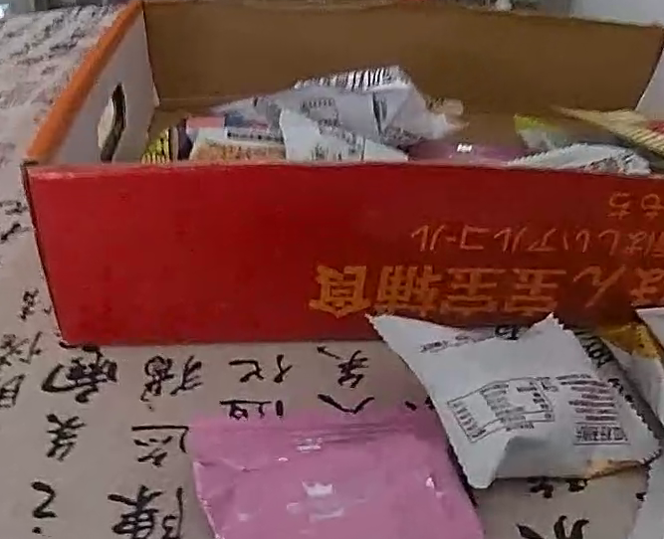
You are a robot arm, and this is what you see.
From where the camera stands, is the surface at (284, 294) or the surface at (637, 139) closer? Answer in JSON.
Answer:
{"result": "surface at (284, 294)"}
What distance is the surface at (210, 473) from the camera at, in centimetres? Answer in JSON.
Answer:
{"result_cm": 18.5}
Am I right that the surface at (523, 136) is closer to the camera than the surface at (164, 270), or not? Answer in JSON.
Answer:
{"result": false}
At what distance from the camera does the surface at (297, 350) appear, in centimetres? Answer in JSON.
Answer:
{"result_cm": 25.0}
